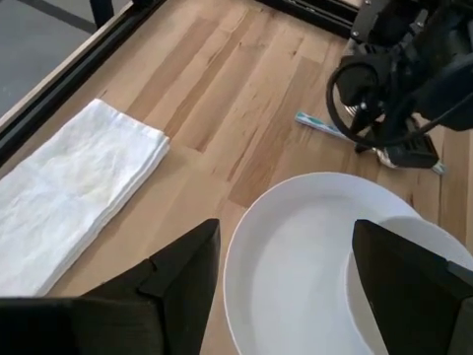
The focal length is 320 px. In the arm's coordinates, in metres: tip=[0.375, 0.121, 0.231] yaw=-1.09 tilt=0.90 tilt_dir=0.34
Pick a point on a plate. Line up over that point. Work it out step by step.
Plate: pixel (289, 319)
Going straight down, the gripper lands at: (234, 321)
Offset right in the picture ≈ 0.059 m
Offset up in the picture ≈ 0.005 m
Picture right, in the arm's axes = (cos(yaw), sin(yaw)) = (cos(-1.09), sin(-1.09)) = (0.462, -0.887)
Picture up, in the arm's axes = (-sin(yaw), cos(yaw)) = (0.887, 0.462)
Move = offset right * picture right + offset up * picture up = 0.059 * (0.462, -0.887) + 0.005 * (0.887, 0.462) = (0.032, -0.050) m
Target = tip + move = (0.375, 0.121) + (0.032, -0.050) = (0.407, 0.071) m
Distance to move = sqrt(0.032^2 + (-0.050)^2) = 0.059 m
Lined up already (within 0.02 m)? 0.059 >= 0.02, so no
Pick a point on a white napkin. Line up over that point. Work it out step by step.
White napkin: pixel (20, 236)
Going straight down, the gripper lands at: (234, 321)
Offset right in the picture ≈ -0.213 m
Offset up in the picture ≈ 0.071 m
Picture right, in the arm's axes = (cos(yaw), sin(yaw)) = (cos(-1.09), sin(-1.09)) = (0.462, -0.887)
Picture up, in the arm's axes = (-sin(yaw), cos(yaw)) = (0.887, 0.462)
Move = offset right * picture right + offset up * picture up = -0.213 * (0.462, -0.887) + 0.071 * (0.887, 0.462) = (-0.035, 0.222) m
Target = tip + move = (0.375, 0.121) + (-0.035, 0.222) = (0.340, 0.343) m
Distance to move = sqrt((-0.035)^2 + 0.222^2) = 0.225 m
Lined up already (within 0.02 m)? 0.225 >= 0.02, so no
